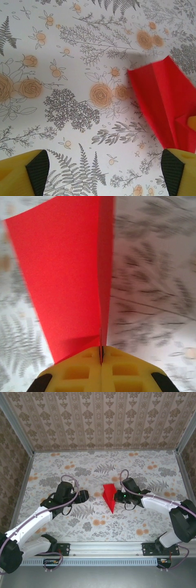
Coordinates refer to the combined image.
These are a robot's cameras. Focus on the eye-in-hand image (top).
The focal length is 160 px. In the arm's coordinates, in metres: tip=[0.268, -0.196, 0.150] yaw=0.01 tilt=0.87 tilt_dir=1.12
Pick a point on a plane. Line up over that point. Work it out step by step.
Plane: pixel (161, 102)
Spot straight below the gripper: (56, 152)
Offset right in the image ≈ 0.137 m
Offset up in the image ≈ 0.070 m
Image right, in the arm's axes = (cos(yaw), sin(yaw)) = (cos(0.01), sin(0.01)) = (1.000, 0.010)
Image up, in the arm's axes = (-sin(yaw), cos(yaw)) = (-0.010, 1.000)
Move = offset right × image right + offset up × image up = 0.137 × (1.000, 0.010) + 0.070 × (-0.010, 1.000) = (0.136, 0.071) m
Goal = tip + move = (0.268, -0.196) + (0.136, 0.071) = (0.404, -0.125) m
Length of the move = √(0.136² + 0.071²) = 0.153 m
Lined up before the move (within 0.02 m)? 0.153 ≥ 0.02, so no
